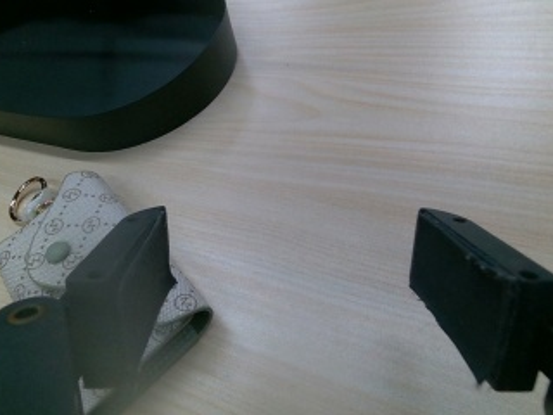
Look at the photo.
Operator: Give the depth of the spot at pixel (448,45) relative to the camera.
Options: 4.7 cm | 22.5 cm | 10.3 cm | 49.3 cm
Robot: 22.5 cm
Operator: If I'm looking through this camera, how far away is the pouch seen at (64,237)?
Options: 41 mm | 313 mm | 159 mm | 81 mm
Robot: 159 mm
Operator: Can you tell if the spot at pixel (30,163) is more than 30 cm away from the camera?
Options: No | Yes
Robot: No
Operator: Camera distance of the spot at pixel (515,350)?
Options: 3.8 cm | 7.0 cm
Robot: 7.0 cm
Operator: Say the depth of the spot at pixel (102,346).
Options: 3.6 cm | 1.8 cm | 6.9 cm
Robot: 6.9 cm
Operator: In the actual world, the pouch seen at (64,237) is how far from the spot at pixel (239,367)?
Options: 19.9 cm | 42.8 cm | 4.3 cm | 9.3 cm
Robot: 9.3 cm
